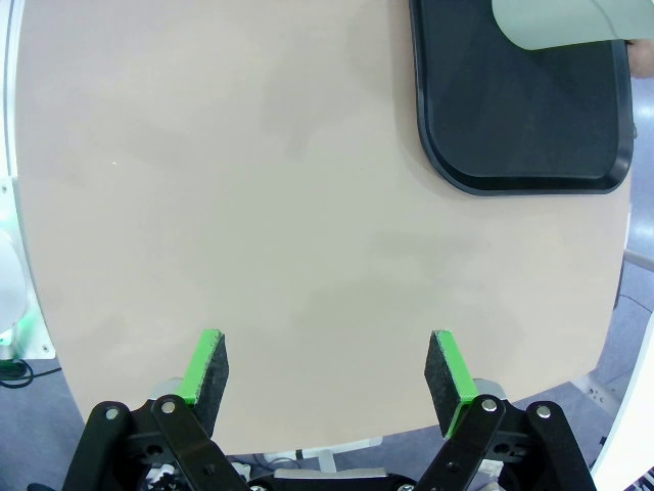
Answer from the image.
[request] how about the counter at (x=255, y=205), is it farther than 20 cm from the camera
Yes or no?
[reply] yes
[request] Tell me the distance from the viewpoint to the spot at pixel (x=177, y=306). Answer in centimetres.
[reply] That's 27.7 cm.
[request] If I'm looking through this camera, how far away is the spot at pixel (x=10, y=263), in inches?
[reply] Approximately 12.8 in.
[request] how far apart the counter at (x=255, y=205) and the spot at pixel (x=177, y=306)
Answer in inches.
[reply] It comes to 4.1 in.
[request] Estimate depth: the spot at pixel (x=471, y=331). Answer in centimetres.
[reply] 32.7 cm from the camera.
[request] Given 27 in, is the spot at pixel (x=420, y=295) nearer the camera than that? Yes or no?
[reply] yes
